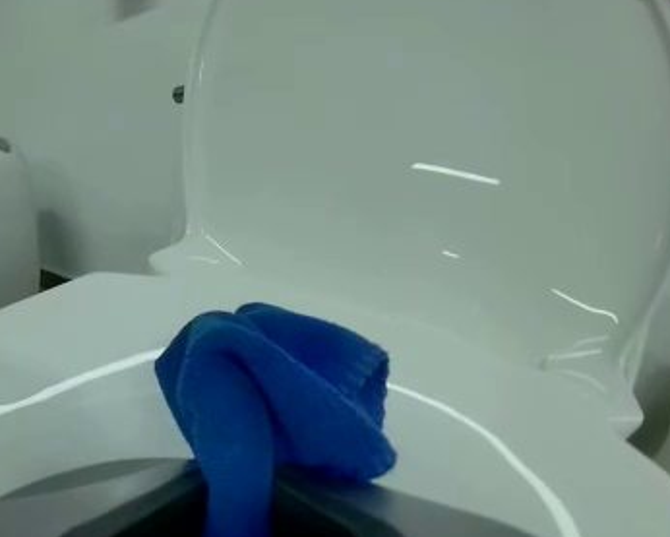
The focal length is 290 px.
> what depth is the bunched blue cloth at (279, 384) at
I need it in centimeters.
Looks like 8.4 cm.
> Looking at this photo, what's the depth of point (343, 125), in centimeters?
It's 19.3 cm away.
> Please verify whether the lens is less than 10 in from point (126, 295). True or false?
true
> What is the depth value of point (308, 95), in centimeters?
Maybe 19.4 cm.
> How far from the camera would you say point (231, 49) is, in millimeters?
Roughly 196 mm from the viewpoint.
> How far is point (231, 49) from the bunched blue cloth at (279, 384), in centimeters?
Close to 24.2 cm.
